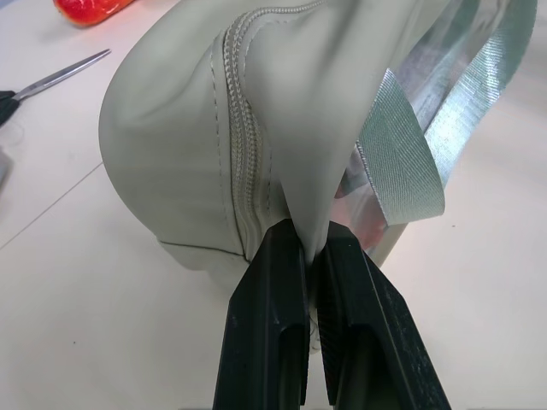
**In this picture, how far from the camera is the point at [122, 66]?
[A] 0.16 m
[B] 0.11 m**
[B]

**What's the distance to the zipper near [243, 145] from the camera position?
[A] 0.06 m
[B] 0.09 m
[C] 0.13 m**
[B]

**camera to the point at [104, 49] distance pls
[A] 0.19 m
[B] 0.37 m
[C] 0.10 m**
[B]

**what depth is the point at [460, 289] at
[A] 0.13 m
[B] 0.18 m**
[B]

**i need the depth for the point at [42, 225]
[A] 0.26 m
[B] 0.56 m**
[A]

**What's the camera depth reading for the point at [402, 314]?
[A] 0.06 m
[B] 0.04 m
[C] 0.02 m**
[A]

**In the actual world, the point at [317, 130] is how far from the point at [42, 225]?
[A] 0.14 m
[B] 0.27 m**
[B]

**How far is the point at [262, 20] from me, looking through this camera?
[A] 0.02 m
[B] 0.17 m
[C] 0.08 m
[D] 0.04 m**
[C]

